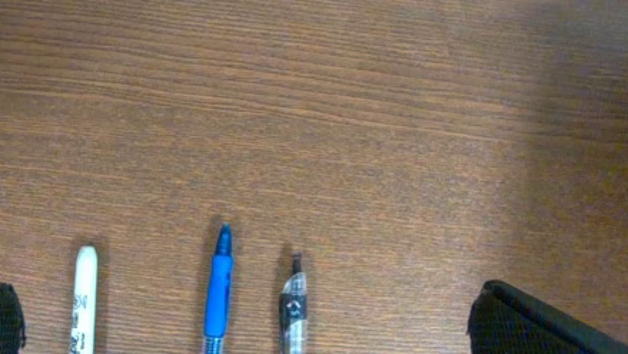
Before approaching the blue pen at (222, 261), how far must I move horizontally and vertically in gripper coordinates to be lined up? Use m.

0.016 left, 0.092 down

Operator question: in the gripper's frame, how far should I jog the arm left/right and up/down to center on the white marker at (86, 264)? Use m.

0.088 left, 0.093 down

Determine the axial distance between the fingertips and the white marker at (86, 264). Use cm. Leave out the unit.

12.1

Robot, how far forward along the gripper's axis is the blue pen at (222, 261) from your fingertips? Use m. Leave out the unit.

0.122

